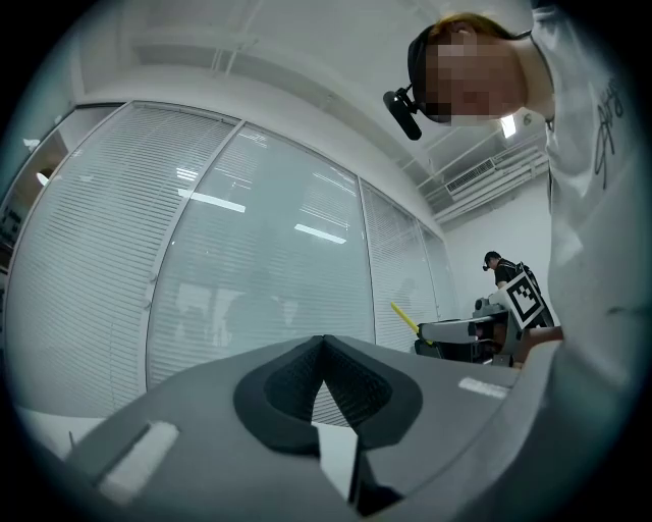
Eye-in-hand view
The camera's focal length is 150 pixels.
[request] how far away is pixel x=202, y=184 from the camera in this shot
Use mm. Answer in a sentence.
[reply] Pixel x=202, y=184 sits about 580 mm away.
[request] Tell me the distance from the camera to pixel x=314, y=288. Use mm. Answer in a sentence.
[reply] The camera is 750 mm from pixel x=314, y=288.
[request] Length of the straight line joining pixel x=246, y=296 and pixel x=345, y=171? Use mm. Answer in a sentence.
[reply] They're about 1273 mm apart.
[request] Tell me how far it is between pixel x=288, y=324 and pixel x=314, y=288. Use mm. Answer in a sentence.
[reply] They're about 214 mm apart.
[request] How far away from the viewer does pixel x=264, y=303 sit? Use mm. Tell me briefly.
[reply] 602 mm or so.
